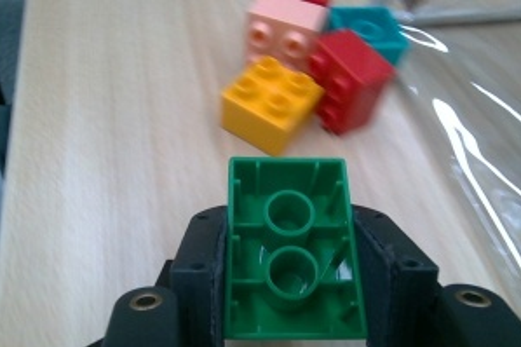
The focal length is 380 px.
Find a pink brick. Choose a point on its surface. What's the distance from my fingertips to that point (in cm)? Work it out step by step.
Where the fingertips would meet: at (285, 231), depth ≈ 11.2 cm
Pink brick: at (284, 23), depth ≈ 16.0 cm
Ahead = object depth − fingertip depth = 16.0 − 11.2 = 4.8 cm
Right of the fingertips ≈ 0.4 cm
Down from the fingertips ≈ -8.5 cm
Distance = √(ahead² + right² + down²) = √(4.8² + 0.4² + (-8.5)²) = 9.8 cm
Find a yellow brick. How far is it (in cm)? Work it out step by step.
Pixel: (272, 96)
Edges: (245, 138), (287, 68)
Span in the image = √((287 − 245)² + (138 − 68)²) = 82 px
Physical span ≈ 3.5 cm
Depth = focal length × physical span ÷ span in the image = 380 × 3.5 ÷ 82 = 16.2 cm
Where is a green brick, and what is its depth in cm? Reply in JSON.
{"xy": [293, 283], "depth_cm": 9.4}
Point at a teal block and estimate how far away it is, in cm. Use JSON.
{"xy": [370, 21], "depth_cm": 18.4}
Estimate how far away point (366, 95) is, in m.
0.153
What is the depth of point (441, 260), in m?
0.145
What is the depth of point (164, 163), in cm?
15.7
